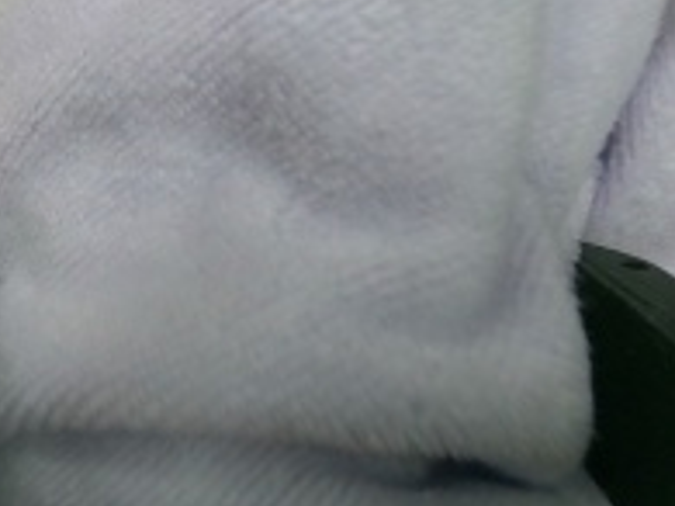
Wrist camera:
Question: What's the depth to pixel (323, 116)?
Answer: Estimated at 8.1cm.

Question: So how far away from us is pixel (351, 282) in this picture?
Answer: Estimated at 8.0cm.

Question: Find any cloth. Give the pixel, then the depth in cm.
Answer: (278, 168), 8.3cm

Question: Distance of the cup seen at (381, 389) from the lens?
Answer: I can't spot any cup.

